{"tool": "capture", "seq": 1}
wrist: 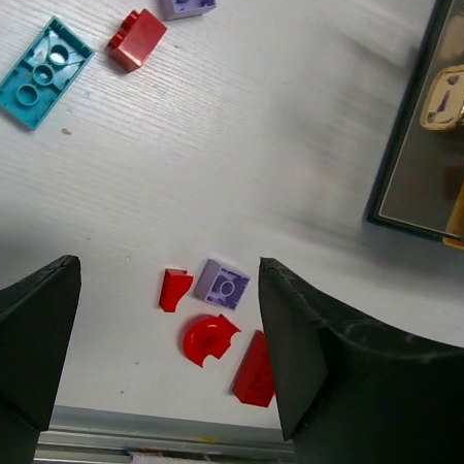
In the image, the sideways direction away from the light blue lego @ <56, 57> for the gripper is right.
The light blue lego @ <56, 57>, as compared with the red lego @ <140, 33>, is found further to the left in the image.
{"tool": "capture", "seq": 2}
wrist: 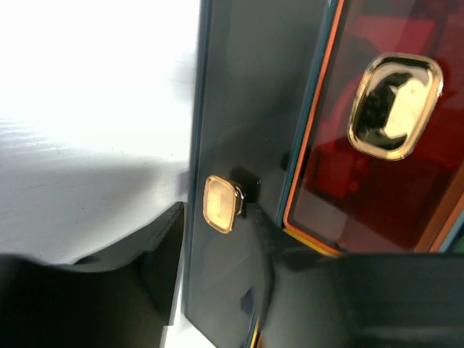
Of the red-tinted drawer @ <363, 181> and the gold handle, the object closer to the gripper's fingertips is the gold handle.
